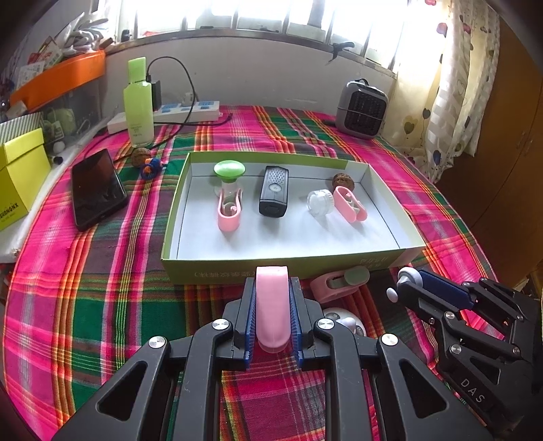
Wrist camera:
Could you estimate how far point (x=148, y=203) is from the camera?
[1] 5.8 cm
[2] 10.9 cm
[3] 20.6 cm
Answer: 3
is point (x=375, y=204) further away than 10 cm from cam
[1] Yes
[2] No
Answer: 1
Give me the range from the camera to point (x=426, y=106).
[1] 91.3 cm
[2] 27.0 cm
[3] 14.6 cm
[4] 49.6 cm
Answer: 4
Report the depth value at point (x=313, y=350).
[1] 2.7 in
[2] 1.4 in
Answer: 1
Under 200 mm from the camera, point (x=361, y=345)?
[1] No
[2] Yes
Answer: 2
